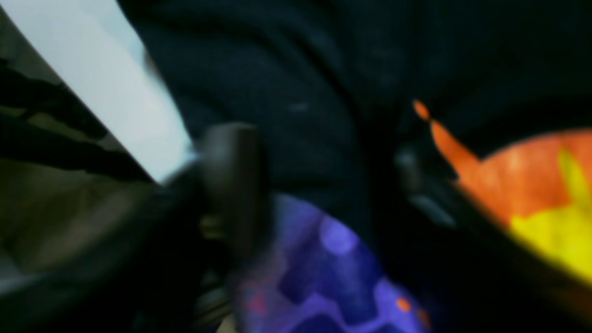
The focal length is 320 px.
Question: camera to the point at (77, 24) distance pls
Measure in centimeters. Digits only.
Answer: 22.1

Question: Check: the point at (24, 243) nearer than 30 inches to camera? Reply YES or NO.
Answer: NO

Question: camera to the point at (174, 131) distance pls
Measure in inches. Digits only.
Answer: 7.2

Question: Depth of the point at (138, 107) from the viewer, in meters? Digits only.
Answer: 0.194

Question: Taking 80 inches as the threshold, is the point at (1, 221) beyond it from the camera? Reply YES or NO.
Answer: NO

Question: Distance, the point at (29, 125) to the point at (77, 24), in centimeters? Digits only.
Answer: 89.5

